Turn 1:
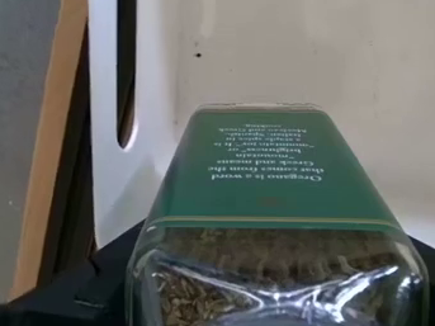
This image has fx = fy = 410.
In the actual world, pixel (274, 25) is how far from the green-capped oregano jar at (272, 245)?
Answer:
~11.7cm.
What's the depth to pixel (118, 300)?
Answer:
~6.4cm.
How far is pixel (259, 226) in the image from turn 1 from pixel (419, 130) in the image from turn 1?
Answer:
~13.2cm.
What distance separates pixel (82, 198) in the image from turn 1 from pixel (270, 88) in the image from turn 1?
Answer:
~9.8cm.
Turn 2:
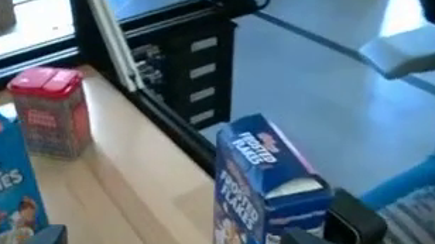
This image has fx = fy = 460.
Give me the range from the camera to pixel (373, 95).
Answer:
~220.6cm.
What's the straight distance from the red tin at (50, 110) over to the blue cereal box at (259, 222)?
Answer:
~26.1cm.
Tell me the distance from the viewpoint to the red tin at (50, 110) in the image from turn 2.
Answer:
~42.8cm.
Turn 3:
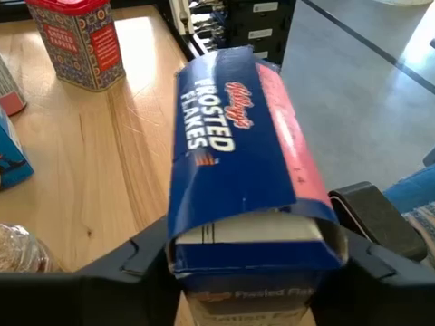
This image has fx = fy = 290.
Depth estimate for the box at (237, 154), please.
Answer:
~6.9cm.
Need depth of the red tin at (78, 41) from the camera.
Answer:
~25.7cm.
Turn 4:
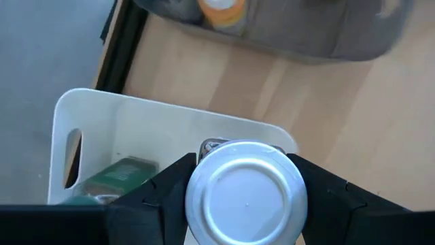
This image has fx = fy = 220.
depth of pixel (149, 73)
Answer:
~24.9cm.
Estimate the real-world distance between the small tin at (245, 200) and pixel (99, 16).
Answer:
~131.1cm.
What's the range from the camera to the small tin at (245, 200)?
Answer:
~7.7cm.
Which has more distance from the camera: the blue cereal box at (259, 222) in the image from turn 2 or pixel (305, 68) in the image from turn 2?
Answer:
Pixel (305, 68) in the image from turn 2.
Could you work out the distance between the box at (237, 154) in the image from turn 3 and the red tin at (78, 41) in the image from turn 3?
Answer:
~25.1cm.
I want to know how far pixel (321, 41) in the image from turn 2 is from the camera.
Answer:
~266.6cm.
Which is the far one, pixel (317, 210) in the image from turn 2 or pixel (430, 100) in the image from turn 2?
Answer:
Pixel (430, 100) in the image from turn 2.
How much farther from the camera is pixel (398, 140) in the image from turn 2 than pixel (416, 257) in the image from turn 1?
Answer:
184.6cm.
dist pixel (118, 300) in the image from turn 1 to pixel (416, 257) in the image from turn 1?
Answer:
~4.8cm.
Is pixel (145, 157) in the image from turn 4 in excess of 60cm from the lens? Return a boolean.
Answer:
False
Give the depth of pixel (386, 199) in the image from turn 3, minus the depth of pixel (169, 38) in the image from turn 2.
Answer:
-54.8cm.
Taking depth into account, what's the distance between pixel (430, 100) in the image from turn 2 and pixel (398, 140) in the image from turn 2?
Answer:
~36.0cm.
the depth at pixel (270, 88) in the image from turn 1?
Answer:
~16.9cm.
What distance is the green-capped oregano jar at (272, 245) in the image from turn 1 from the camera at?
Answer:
~6.7cm.
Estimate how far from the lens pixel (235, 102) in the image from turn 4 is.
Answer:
~24.3cm.
